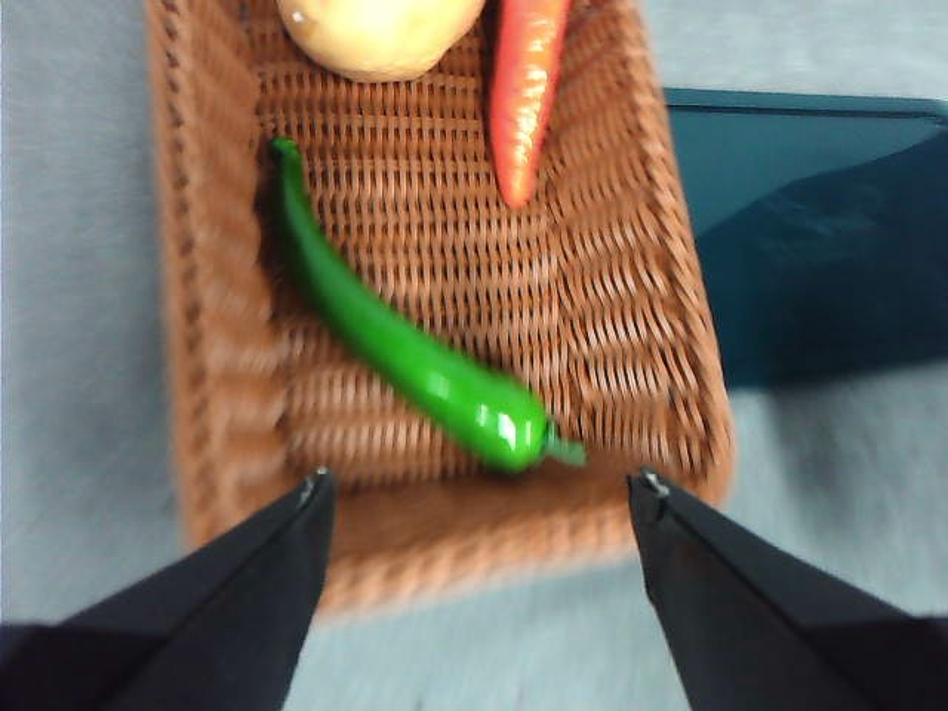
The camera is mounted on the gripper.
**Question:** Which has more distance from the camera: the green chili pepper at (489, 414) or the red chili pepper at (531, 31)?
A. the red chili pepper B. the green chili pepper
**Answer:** A

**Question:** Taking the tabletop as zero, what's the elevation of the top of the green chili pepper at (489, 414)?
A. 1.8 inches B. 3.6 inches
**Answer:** A

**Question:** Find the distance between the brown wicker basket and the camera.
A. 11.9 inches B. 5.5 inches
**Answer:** A

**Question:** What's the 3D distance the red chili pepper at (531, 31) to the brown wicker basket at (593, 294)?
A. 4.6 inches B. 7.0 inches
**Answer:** A

